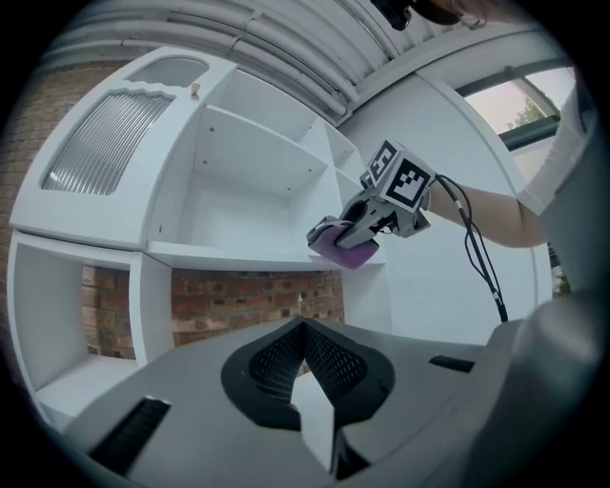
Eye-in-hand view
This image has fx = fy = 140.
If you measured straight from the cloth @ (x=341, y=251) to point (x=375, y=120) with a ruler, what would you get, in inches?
53.2
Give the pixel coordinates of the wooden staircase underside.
Not in this picture
